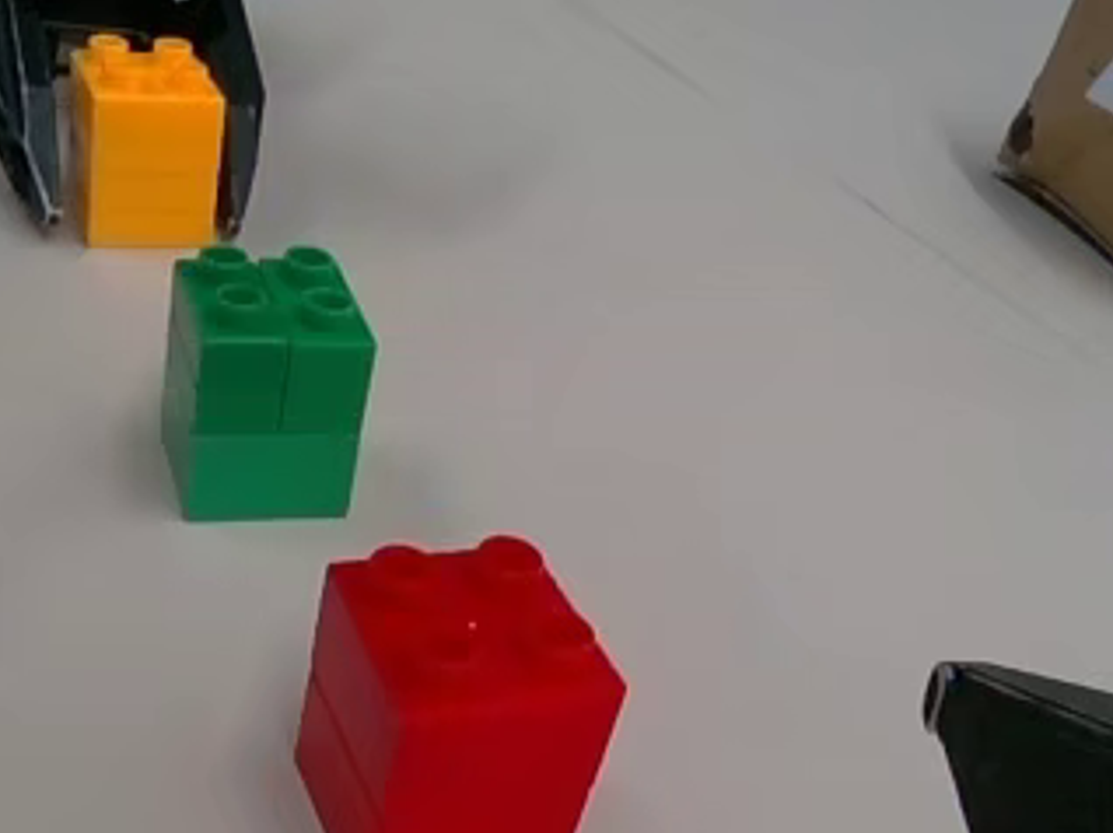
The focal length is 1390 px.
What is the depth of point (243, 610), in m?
0.238
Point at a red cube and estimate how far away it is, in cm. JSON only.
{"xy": [467, 698], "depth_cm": 17.2}
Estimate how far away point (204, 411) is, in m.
0.239
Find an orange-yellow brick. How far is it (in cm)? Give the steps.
Position in the image: (148, 106)
Opposite edges: (148, 54), (148, 243)
Apparent size = 243 - 54 = 189 px
Physical size ~ 4.2 cm
Depth = focal length * physical size / apparent size = 1390 * 4.2 / 189 = 30.9 cm
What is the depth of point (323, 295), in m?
0.244
